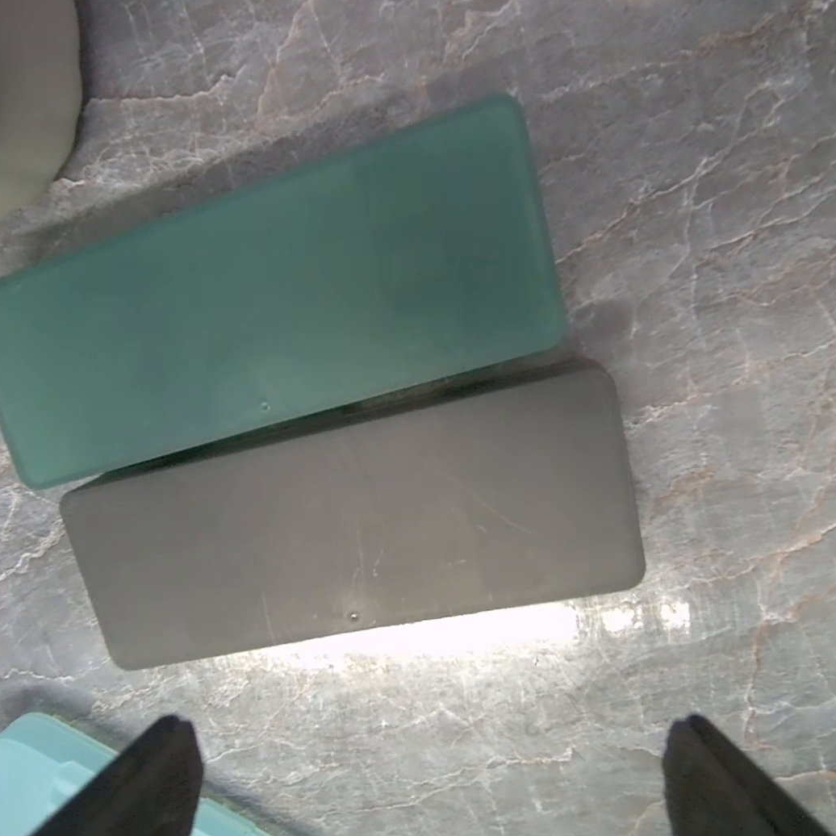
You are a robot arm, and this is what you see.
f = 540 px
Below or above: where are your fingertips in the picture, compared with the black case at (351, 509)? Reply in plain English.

In the picture, the fingertips are below the black case at (351, 509).

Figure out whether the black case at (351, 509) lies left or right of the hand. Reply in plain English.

Relative to my fingers, the black case at (351, 509) is on my left.

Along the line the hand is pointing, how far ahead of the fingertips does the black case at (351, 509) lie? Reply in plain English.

The along-axis distance from the fingertips to the black case at (351, 509) works out to 8.5 centimeters.

